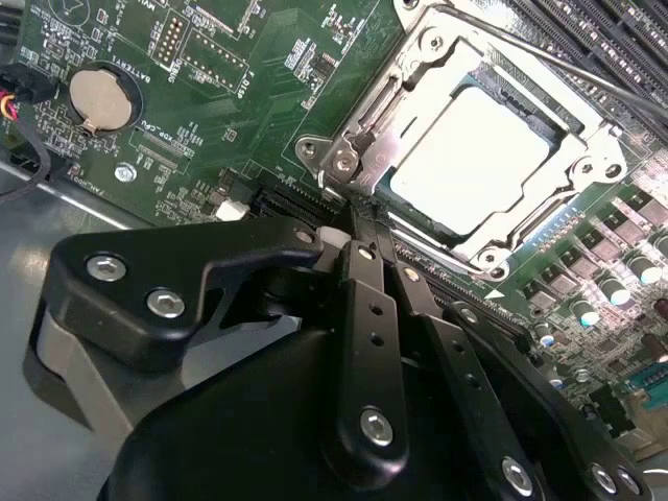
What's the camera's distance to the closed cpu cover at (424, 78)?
126 mm
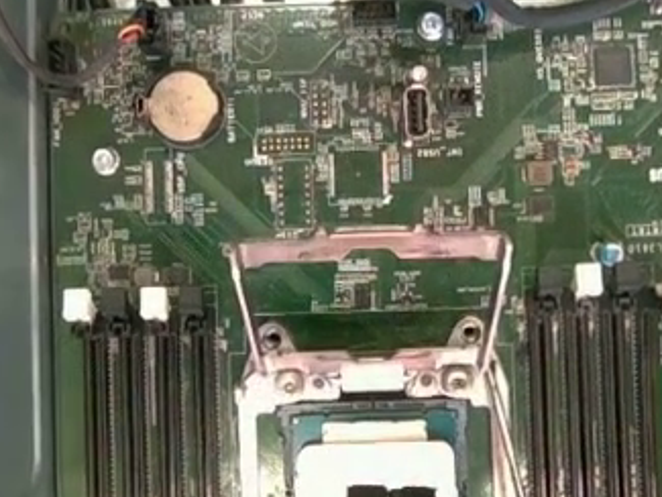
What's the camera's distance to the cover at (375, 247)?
218 mm
